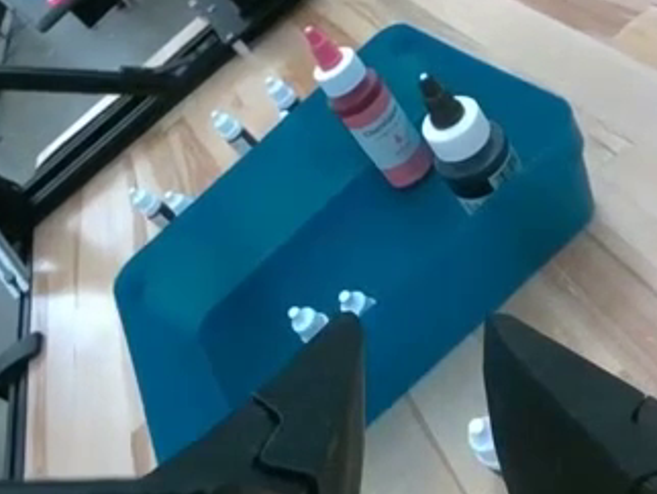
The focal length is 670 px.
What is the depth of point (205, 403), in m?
0.384
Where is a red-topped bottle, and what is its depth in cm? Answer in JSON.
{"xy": [364, 105], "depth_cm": 38.7}
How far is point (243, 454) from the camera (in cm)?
6.2
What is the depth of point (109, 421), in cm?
45.7
